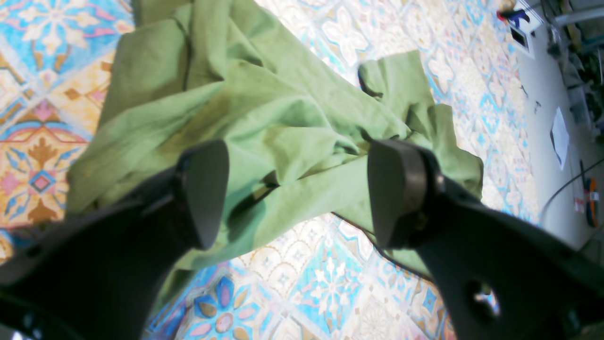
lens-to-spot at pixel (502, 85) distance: 0.661m
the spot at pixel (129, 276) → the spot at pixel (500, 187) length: 0.710m
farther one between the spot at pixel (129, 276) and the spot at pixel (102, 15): The spot at pixel (102, 15)
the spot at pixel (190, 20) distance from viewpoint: 0.230m
